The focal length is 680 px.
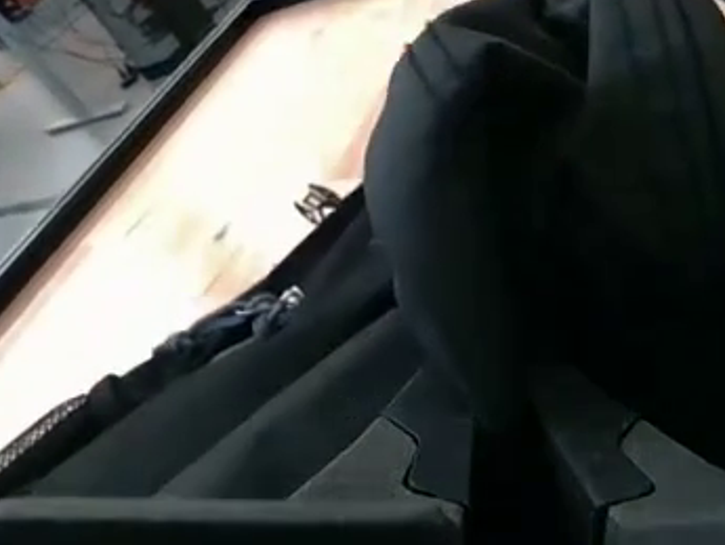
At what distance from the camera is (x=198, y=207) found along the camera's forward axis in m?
0.531

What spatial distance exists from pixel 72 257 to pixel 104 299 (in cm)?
10.7

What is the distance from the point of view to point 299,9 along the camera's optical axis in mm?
771

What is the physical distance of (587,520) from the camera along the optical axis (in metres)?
0.062

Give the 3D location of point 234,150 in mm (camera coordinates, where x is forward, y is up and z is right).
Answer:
(578, 103, -106)

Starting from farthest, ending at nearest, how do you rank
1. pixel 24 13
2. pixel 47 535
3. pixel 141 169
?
pixel 24 13 → pixel 141 169 → pixel 47 535

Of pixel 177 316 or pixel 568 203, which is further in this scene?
pixel 177 316

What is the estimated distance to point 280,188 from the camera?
1.604 feet

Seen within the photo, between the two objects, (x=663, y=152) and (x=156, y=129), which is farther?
(x=156, y=129)

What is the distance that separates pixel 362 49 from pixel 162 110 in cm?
23.7

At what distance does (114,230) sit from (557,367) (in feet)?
1.788

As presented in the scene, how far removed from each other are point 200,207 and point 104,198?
0.532 ft

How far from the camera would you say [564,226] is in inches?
3.92

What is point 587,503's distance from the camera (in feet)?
0.202

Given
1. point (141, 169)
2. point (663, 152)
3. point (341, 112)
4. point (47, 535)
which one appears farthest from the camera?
point (141, 169)

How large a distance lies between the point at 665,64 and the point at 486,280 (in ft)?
0.144

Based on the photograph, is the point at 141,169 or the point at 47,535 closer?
the point at 47,535

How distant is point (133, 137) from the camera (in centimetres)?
68.9

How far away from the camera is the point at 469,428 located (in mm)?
72

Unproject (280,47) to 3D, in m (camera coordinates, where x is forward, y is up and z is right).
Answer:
(0.706, 0.234, -0.084)

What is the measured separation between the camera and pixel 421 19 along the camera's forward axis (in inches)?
22.77

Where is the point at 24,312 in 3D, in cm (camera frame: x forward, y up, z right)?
(55.4, -3.0, -26.1)

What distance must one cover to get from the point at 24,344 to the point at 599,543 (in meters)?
0.527
